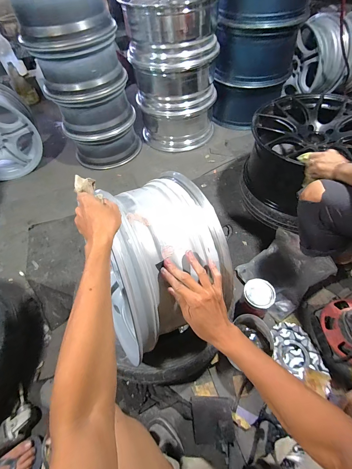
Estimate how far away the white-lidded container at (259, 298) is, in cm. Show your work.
Opposite edges: (260, 278), (260, 318)
Actual size ≈ 13.9 cm
Size in pixels = 318 - 278 = 40 px
Focal length ≈ 240 px
Depth = focal length · actual size / size in pixels = 240 · 13.9 / 40 = 83.4 cm
